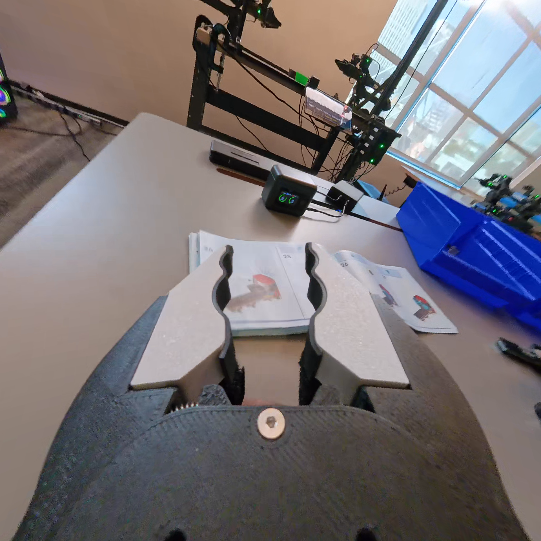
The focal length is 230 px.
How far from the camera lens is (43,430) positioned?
114 mm

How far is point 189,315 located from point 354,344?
0.190 feet

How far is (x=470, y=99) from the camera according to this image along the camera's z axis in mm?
2550

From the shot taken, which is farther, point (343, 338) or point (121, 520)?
point (343, 338)

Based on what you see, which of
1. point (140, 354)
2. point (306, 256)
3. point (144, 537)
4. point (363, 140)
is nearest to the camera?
point (144, 537)

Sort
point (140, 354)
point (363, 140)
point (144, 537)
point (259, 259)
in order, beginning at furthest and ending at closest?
point (363, 140), point (259, 259), point (140, 354), point (144, 537)

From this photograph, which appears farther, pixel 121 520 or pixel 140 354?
pixel 140 354

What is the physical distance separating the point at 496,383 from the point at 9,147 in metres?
2.407

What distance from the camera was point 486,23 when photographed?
2106mm

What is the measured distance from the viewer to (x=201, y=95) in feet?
4.267

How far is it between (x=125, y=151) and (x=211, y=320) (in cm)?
36.3

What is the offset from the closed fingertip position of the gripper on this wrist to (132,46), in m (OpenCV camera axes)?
(-1.086, -1.754, 1.638)

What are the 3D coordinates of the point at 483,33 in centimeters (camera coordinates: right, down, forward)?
(202.5, -225.0, 215.9)

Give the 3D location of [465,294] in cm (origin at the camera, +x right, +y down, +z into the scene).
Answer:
(38.6, 4.7, 45.0)

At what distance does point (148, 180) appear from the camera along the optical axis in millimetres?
301

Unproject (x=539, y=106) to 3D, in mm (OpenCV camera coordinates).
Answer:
(3180, -1934, 2684)

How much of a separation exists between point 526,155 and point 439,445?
4.939 m

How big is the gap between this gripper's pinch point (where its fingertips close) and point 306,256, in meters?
0.028

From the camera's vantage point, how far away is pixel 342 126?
4.198 feet

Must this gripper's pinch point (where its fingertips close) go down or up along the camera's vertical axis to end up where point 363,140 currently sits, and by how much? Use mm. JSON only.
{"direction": "up", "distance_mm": 802}

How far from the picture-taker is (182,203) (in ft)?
0.963

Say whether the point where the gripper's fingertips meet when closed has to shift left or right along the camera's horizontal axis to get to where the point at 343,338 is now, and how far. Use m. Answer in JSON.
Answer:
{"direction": "right", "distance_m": 0.024}

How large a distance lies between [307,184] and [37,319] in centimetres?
34.1

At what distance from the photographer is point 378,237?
479 millimetres

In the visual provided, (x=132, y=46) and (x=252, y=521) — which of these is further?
(x=132, y=46)

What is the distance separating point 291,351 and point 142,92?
2681 mm

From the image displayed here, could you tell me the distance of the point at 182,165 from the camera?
36.5cm
